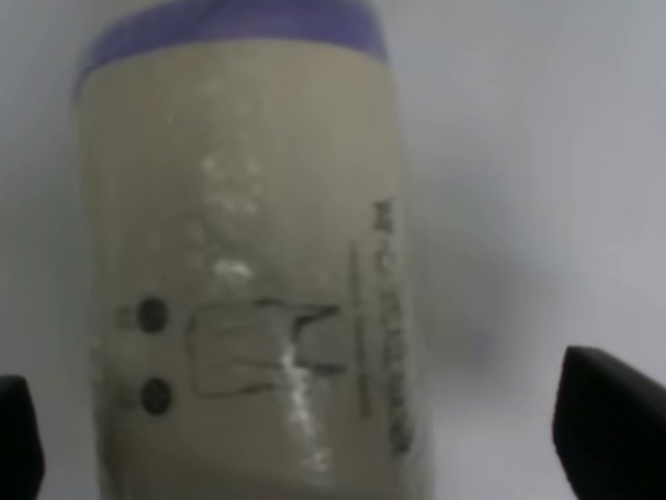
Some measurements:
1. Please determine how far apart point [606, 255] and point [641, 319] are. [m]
Somewhere around 0.019 meters.
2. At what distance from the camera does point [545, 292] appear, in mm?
174 millimeters.
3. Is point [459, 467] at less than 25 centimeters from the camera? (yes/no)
Yes
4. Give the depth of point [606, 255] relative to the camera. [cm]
It's roughly 17.5 centimeters from the lens.
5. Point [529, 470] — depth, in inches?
The camera is 6.7 inches from point [529, 470].
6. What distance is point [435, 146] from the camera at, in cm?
Estimated at 17.6 centimeters.
